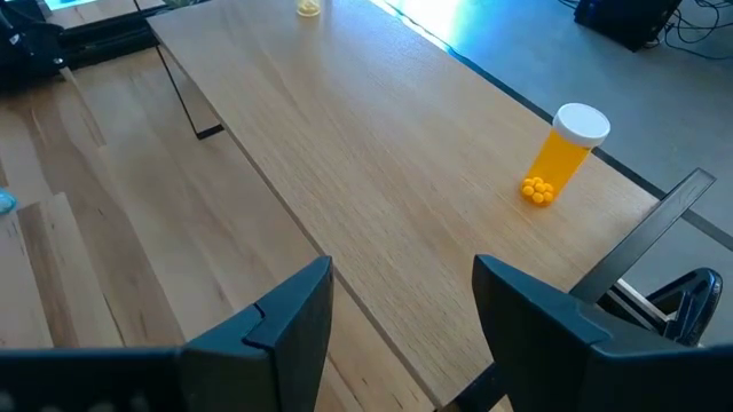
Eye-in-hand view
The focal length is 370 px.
[INFO] the orange bottle grip opening: 0.9 inches
[INFO] depth reading for the orange bottle: 7.9 inches
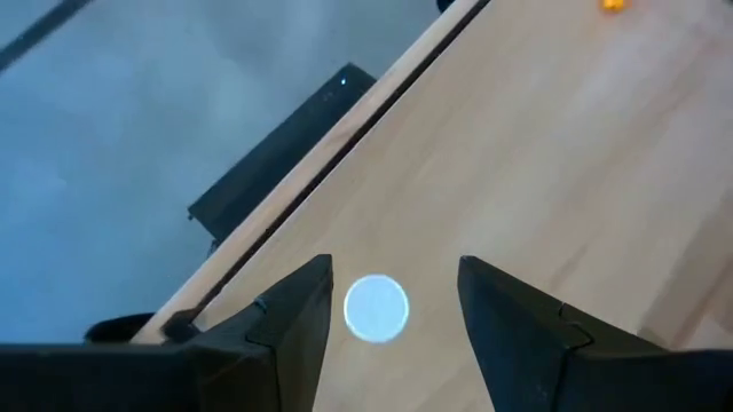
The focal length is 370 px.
[INFO] the white-capped bottle grip opening: 1.0 inches
[INFO] depth reading for the white-capped bottle: 5.9 inches
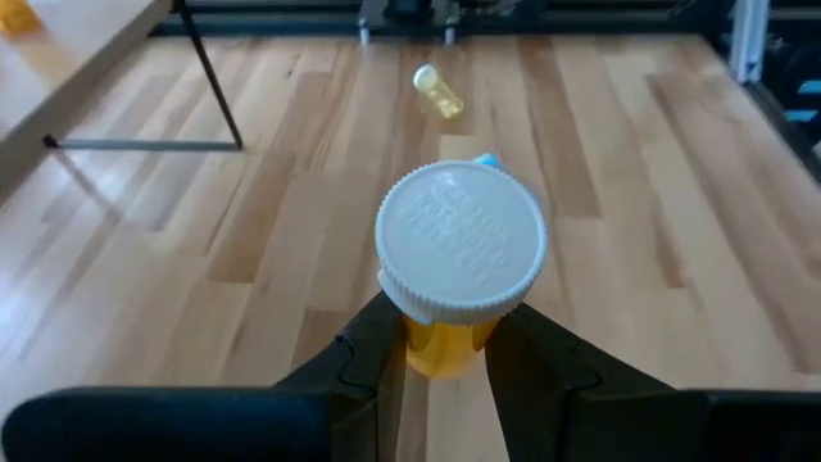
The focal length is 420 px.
[INFO] the ribbed white cap grip opening: 1.0 inches
[INFO] depth reading for the amber-yellow bottle: 3.3 inches
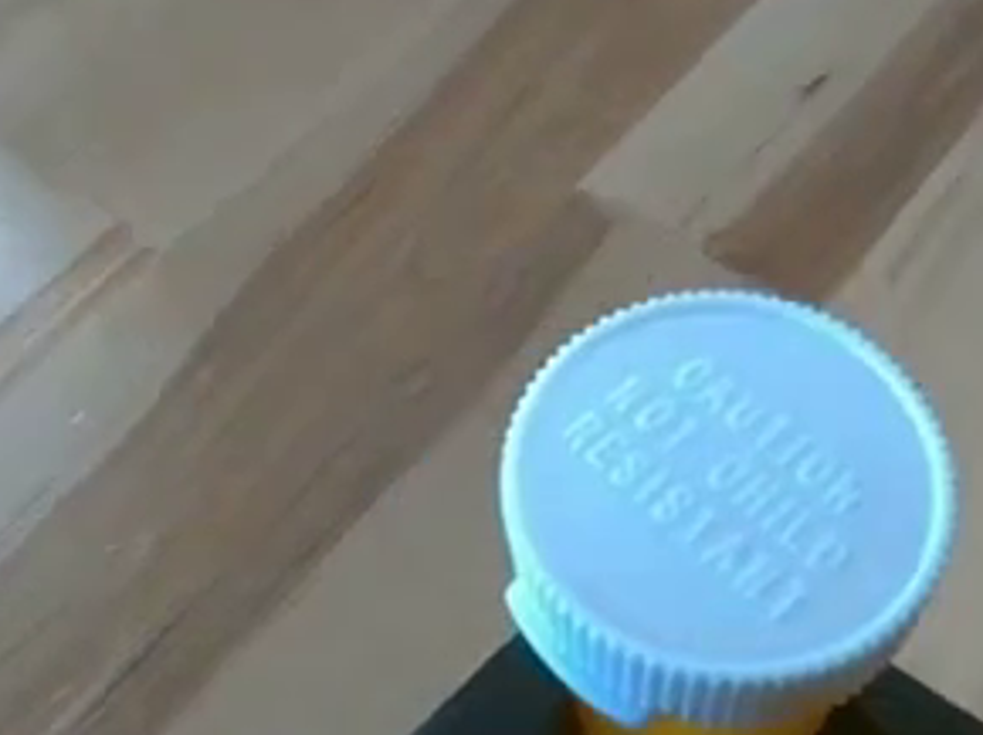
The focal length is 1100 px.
[INFO] the white cap grip opening: 1.0 inches
[INFO] depth reading for the white cap: 2.5 inches
